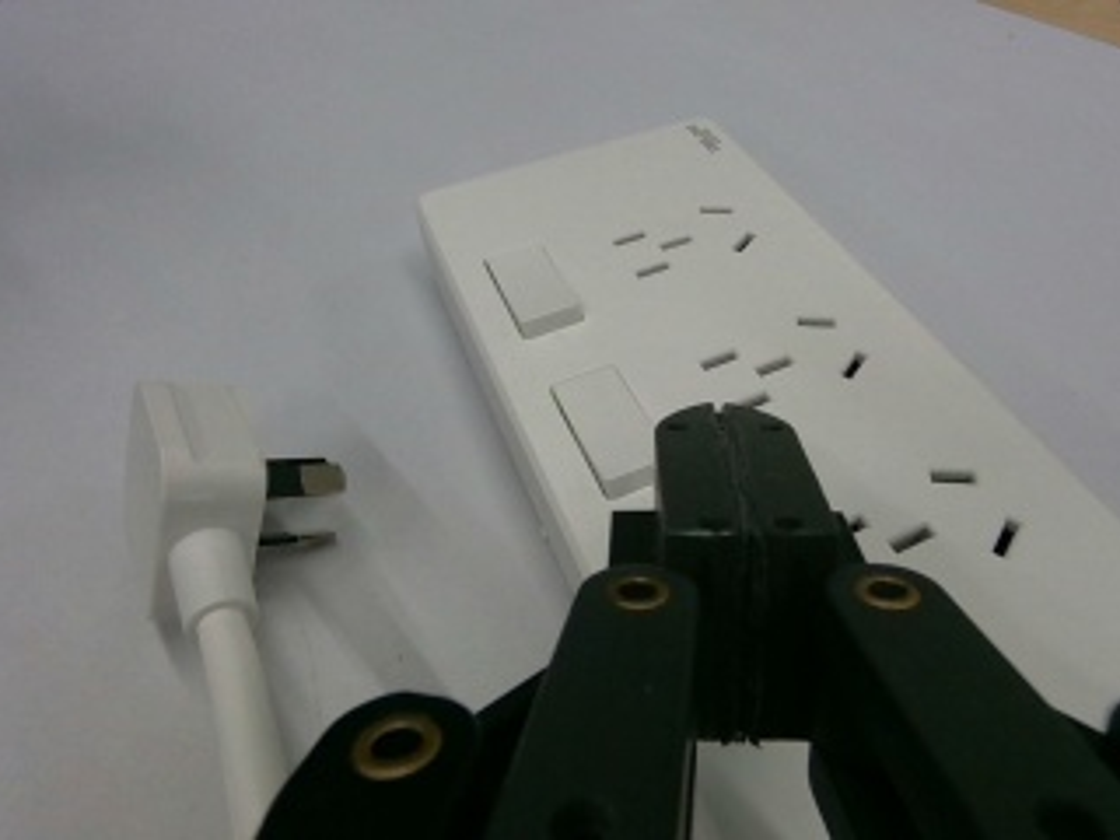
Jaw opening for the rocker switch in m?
0.014 m
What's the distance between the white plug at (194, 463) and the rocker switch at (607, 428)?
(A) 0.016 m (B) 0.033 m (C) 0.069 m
(C)
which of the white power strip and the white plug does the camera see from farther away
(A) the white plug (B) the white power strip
(B)
